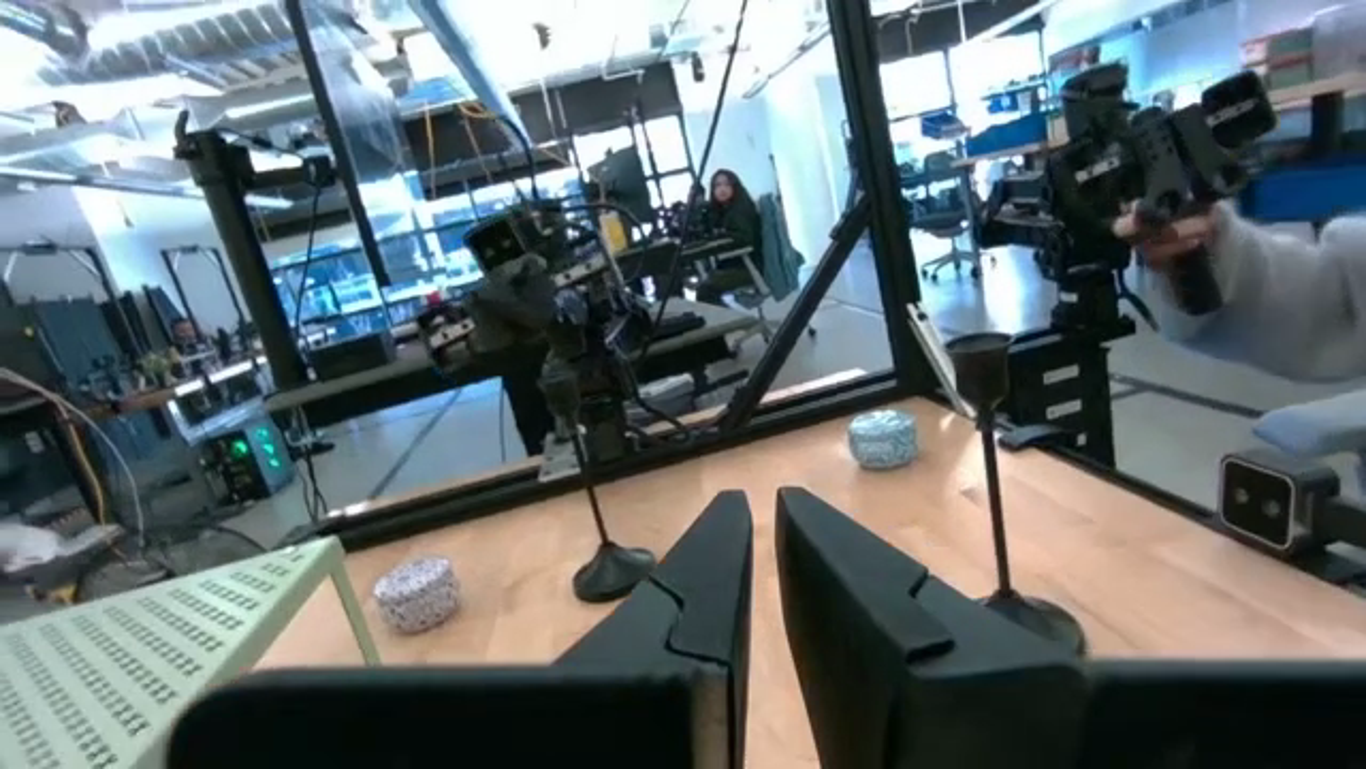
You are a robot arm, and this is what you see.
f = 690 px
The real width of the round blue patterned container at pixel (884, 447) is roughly 5.8 cm.
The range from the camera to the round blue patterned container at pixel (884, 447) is 61.6 cm.
